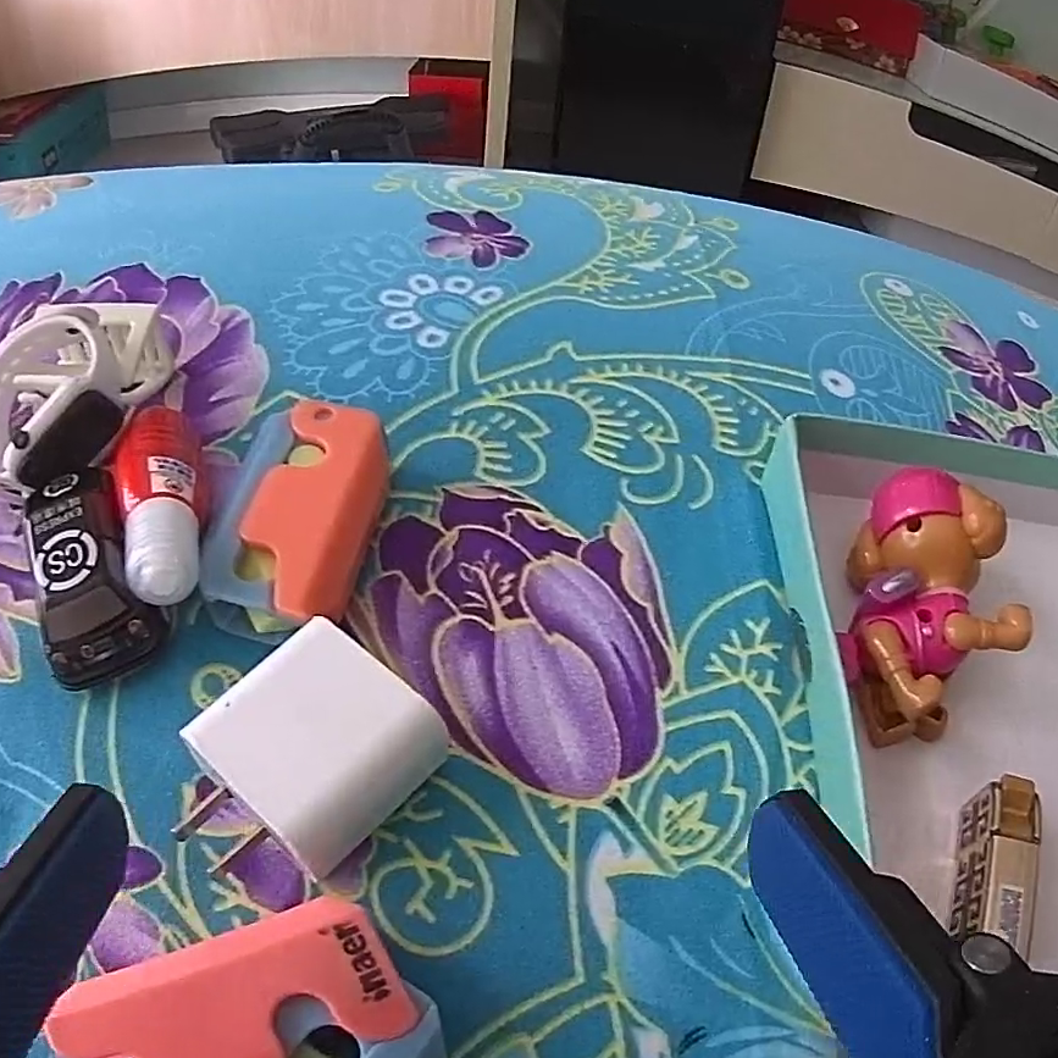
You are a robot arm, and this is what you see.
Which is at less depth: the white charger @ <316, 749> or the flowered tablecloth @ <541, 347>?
white charger
